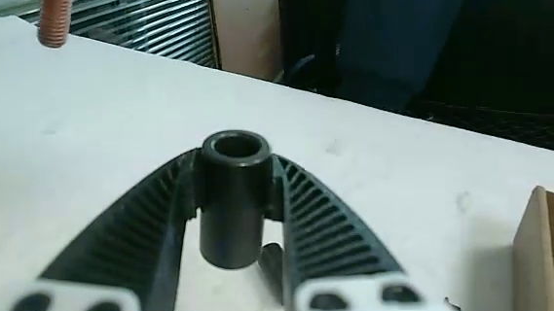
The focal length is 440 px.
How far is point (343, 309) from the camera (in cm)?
7.3
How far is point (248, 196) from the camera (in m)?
0.124
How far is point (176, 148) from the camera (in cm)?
37.4
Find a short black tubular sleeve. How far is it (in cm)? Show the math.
Position in the image: (235, 194)
Opposite edges: (226, 268), (240, 130)
Span in pixels = sqrt((240 - 226)^2 + (268 - 130)^2) = 139 px
Actual span ≈ 4.2 cm
Depth = focal length * actual span / span in pixels = 440 * 4.2 / 139 = 13.3 cm
